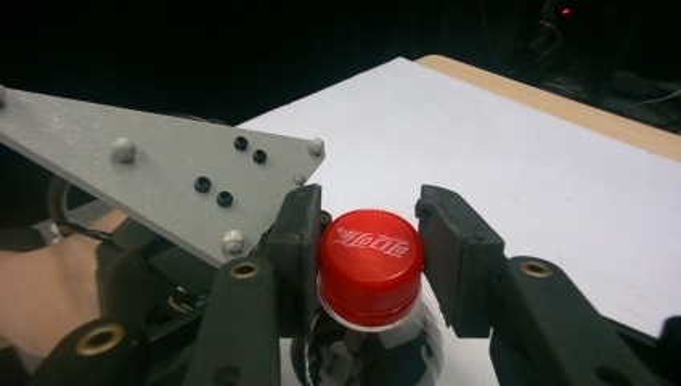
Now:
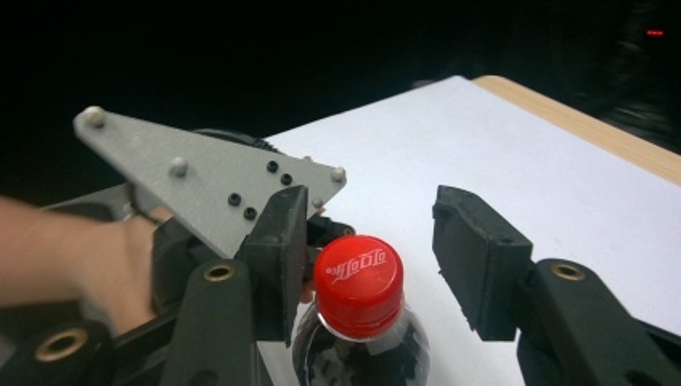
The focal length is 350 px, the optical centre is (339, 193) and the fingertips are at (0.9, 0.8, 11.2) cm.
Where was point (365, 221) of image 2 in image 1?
[332, 206]
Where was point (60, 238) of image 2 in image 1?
out of view
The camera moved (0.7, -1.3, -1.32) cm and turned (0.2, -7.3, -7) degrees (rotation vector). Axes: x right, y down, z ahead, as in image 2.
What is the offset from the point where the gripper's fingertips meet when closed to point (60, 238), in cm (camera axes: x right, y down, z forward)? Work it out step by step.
Same point in image 1: out of view, so can't triangulate
Depth ≈ 20.5 cm
Right of the camera ≈ -16.5 cm
Down from the camera ≈ 2.7 cm
Offset = (right, down, depth) - fingertips = (-16.5, 2.7, 20.5) - (0.9, 0.8, 11.2) = (-17.4, 1.9, 9.3) cm
Would the fingertips close on that exact spot? no
